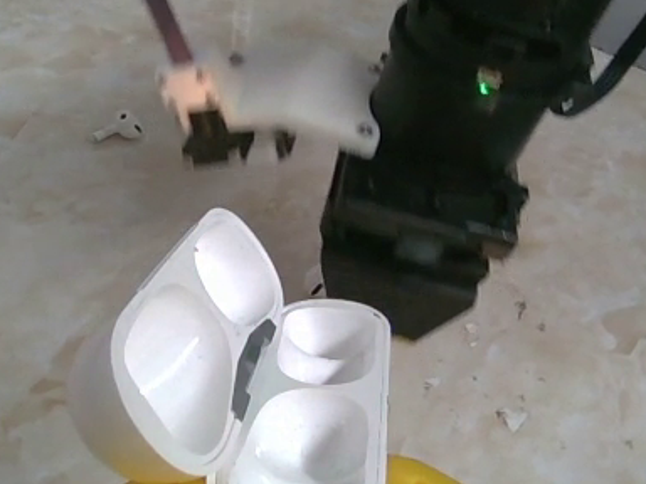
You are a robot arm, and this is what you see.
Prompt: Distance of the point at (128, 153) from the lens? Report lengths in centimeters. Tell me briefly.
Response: The estimated depth of the point at (128, 153) from the camera is 42.3 cm.

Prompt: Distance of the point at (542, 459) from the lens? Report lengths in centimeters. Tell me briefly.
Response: The estimated depth of the point at (542, 459) from the camera is 32.1 cm.

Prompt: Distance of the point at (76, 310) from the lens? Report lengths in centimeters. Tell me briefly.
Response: The estimated depth of the point at (76, 310) from the camera is 32.9 cm.

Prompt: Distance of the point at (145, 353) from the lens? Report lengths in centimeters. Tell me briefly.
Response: The estimated depth of the point at (145, 353) from the camera is 7.8 cm.

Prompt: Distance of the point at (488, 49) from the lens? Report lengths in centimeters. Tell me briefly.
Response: The estimated depth of the point at (488, 49) from the camera is 19.4 cm.

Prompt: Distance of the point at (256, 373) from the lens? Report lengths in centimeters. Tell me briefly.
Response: The estimated depth of the point at (256, 373) from the camera is 9.7 cm.

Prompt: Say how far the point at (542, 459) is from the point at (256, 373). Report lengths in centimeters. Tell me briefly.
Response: The 3D distance between the point at (542, 459) and the point at (256, 373) comes to 26.6 cm.

